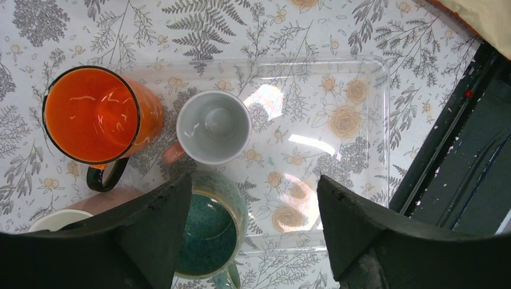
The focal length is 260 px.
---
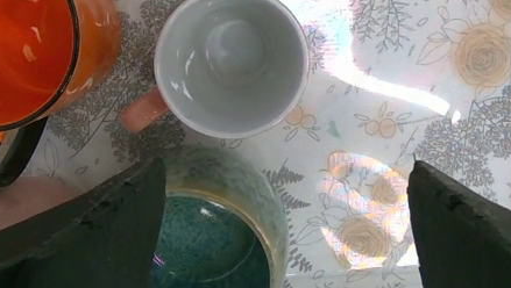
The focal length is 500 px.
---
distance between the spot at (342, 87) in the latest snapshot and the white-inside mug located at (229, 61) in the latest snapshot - 7.4 cm
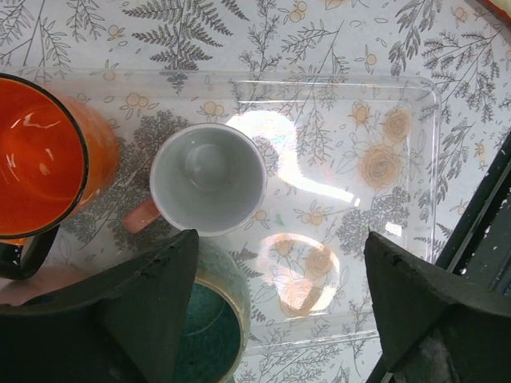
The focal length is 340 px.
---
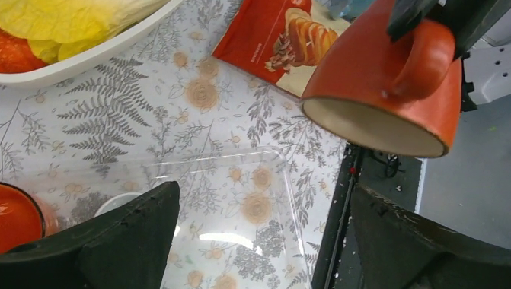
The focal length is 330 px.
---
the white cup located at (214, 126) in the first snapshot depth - 31.8 cm
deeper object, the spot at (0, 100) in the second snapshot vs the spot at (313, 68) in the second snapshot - the spot at (313, 68) in the second snapshot
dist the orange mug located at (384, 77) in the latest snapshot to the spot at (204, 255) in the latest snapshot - 35.2 cm
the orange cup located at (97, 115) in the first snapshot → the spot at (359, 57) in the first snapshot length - 32.8 cm
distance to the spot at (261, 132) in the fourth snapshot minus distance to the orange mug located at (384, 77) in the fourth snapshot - 36.3 cm
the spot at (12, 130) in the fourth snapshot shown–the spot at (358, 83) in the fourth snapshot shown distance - 39.3 cm
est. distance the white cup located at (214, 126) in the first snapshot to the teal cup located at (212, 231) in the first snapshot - 13.3 cm
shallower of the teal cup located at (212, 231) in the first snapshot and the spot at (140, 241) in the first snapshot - the spot at (140, 241) in the first snapshot
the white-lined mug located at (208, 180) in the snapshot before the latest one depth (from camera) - 29.3 cm
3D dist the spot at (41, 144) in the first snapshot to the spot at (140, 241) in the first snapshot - 32.8 cm
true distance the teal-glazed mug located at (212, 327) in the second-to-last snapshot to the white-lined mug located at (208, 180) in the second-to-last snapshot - 12.6 cm
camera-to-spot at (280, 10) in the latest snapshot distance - 50.4 cm
